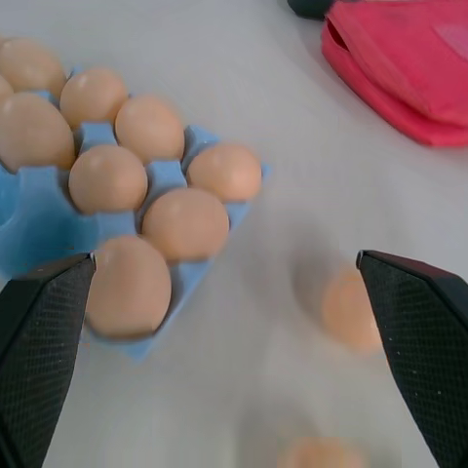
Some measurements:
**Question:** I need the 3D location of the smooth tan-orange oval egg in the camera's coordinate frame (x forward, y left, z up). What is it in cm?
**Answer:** (17.0, 0.9, 0.5)

